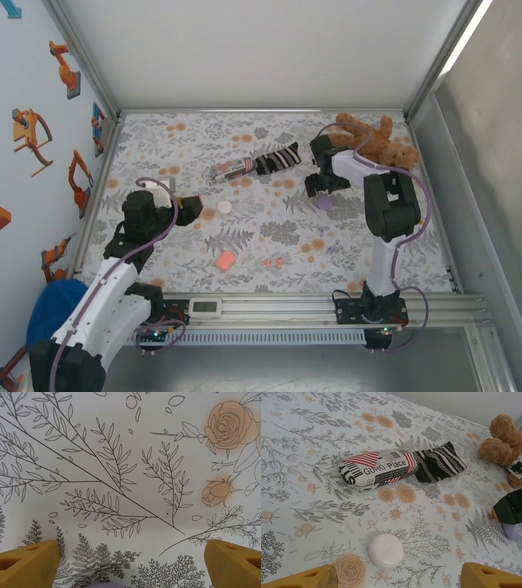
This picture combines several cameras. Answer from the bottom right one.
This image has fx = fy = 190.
<question>Looking at the white round case at (386, 551), how wide is it?</question>
<answer>49 mm</answer>
